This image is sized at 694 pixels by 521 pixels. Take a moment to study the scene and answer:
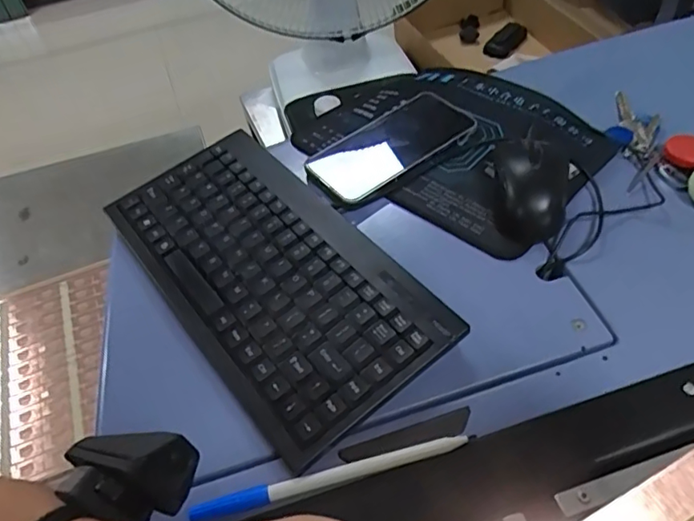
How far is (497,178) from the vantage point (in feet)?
1.518

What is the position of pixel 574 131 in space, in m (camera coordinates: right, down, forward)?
(0.219, -0.124, 0.525)

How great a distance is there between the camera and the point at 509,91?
55.7cm

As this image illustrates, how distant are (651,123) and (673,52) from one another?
0.344ft

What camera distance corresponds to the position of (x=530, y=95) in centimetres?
55.2

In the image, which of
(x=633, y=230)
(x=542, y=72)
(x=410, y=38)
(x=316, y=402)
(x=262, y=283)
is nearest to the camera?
(x=316, y=402)

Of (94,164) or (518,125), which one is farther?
(94,164)

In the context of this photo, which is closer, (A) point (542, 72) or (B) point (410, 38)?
(A) point (542, 72)

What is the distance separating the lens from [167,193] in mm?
477

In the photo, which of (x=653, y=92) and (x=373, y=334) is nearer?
(x=373, y=334)

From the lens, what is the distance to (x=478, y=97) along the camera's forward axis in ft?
1.847

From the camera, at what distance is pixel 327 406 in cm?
33.9

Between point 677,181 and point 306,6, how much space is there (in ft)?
2.029

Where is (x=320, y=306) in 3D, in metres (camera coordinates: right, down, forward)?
(-0.019, 0.033, 0.386)

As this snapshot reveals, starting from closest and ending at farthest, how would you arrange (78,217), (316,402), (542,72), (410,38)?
(316,402), (542,72), (78,217), (410,38)

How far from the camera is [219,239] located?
435 mm

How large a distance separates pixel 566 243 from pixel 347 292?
17.9 centimetres

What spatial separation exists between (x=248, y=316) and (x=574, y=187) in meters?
0.297

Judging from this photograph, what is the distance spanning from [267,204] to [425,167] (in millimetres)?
151

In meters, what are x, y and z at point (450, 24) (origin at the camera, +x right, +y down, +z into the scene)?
(0.223, -0.507, 1.172)

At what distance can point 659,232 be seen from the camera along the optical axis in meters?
0.447

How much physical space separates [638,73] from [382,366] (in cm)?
45.3

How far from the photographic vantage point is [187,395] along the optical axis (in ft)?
1.478
